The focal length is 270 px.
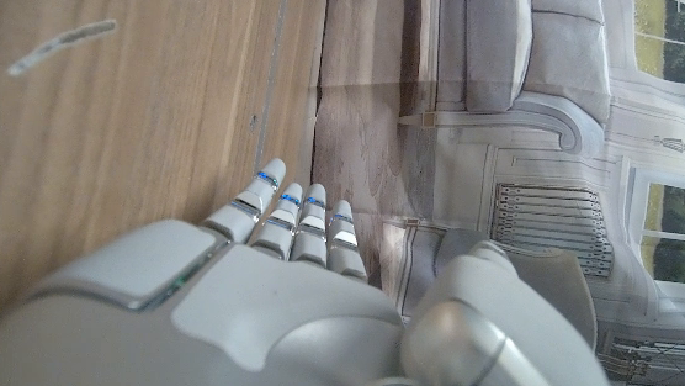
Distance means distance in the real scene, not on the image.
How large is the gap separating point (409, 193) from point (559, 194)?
0.256 meters

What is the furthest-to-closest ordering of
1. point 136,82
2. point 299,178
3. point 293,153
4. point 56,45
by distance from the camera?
point 299,178 → point 293,153 → point 136,82 → point 56,45

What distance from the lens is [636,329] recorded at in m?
0.429

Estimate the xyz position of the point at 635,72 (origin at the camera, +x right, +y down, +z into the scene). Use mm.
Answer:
(557, -212, 486)

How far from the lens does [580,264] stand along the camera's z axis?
1.446 feet

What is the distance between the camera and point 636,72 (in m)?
0.487

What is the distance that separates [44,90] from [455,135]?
1.684ft

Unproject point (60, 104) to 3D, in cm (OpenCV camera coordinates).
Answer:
(-8.4, -2.4, 8.9)

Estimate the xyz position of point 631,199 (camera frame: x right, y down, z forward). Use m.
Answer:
(0.542, 0.011, 0.475)

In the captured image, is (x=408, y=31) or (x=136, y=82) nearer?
(x=136, y=82)

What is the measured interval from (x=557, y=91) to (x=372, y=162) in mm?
350

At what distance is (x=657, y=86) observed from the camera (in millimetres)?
489

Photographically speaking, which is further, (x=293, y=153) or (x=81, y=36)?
(x=293, y=153)

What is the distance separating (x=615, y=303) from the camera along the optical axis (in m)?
0.432

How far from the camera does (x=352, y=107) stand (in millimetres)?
557

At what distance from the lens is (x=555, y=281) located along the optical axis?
460 millimetres

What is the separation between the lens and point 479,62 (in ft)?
1.617

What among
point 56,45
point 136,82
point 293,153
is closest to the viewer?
point 56,45

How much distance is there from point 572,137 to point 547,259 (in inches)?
7.95

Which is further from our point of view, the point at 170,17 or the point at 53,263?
the point at 170,17

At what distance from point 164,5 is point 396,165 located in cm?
45.9

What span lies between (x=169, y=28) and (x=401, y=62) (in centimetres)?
47.6

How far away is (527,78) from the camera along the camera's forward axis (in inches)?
18.67
